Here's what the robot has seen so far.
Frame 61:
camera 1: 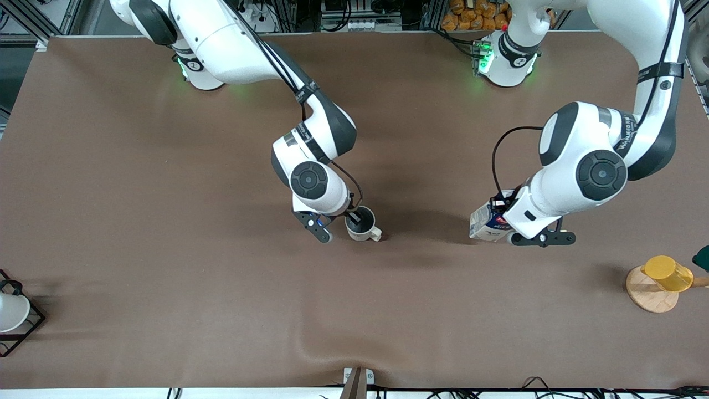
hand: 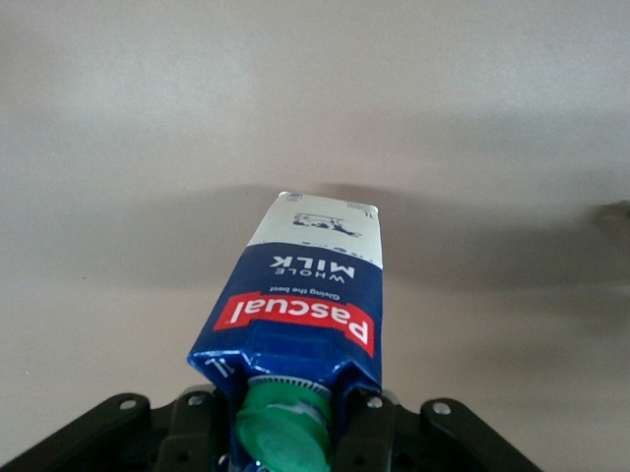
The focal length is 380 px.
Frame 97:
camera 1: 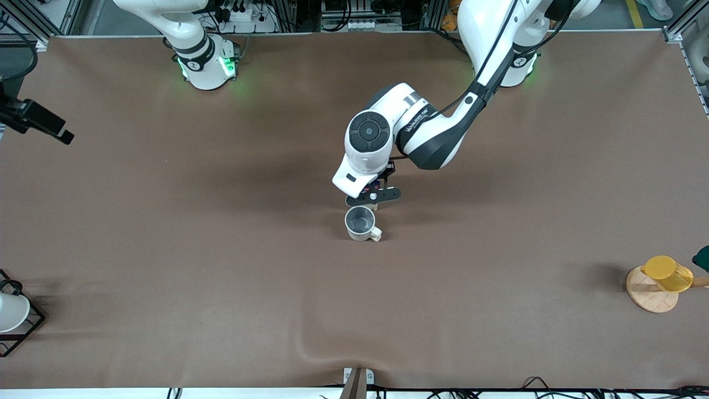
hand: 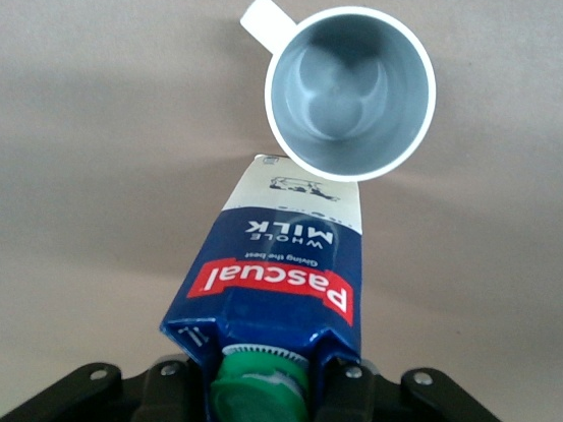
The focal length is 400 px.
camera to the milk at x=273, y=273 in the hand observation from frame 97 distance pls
roughly 13.8cm
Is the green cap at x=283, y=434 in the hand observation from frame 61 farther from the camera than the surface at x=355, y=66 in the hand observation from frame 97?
no
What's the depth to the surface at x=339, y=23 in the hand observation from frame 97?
roughly 20.5cm
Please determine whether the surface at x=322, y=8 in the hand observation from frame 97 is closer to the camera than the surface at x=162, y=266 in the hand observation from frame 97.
yes
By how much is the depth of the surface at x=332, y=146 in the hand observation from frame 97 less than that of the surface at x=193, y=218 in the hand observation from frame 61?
10.9cm
